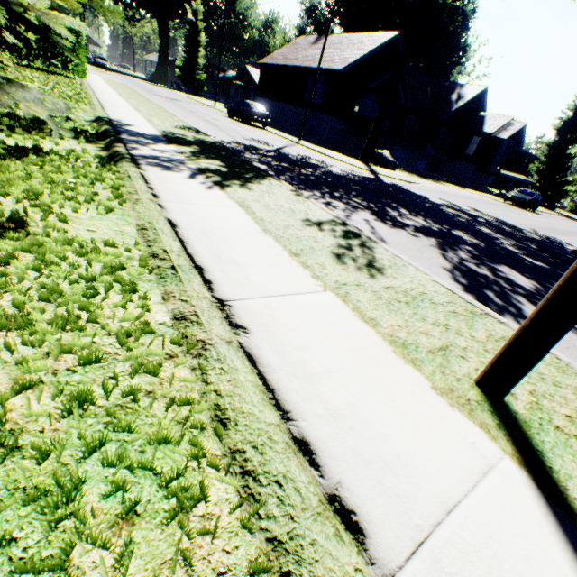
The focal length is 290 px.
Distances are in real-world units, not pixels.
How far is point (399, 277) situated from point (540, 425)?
80.4 inches

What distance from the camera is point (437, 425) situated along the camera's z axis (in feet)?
5.87

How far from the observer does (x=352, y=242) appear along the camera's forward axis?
438 centimetres

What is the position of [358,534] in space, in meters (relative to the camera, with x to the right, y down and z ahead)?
(0.29, 1.01, 1.18)

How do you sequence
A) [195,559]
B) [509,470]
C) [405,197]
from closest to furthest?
1. [195,559]
2. [509,470]
3. [405,197]

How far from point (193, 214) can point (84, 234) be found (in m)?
1.26

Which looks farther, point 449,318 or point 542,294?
point 542,294

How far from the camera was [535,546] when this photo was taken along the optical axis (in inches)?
52.2

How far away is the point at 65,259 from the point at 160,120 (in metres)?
10.6

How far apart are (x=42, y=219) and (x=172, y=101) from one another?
26.6m

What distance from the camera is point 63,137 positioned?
5.29 m

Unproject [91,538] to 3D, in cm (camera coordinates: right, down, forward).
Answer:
(-69, 88, 101)

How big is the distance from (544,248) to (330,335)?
37.0ft

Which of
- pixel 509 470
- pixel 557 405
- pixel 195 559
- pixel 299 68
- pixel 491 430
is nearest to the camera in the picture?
pixel 195 559

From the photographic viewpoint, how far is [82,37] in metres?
16.0

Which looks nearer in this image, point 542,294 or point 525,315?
point 525,315

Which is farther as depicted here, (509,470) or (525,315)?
(525,315)

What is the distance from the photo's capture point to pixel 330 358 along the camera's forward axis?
6.72 ft

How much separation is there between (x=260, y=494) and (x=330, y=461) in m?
0.37

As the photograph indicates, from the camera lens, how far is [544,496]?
1.56 m

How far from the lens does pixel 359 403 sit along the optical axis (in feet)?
5.81

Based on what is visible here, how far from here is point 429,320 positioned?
292cm

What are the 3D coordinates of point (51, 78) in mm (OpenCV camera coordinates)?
(-11106, -9837, 13539)
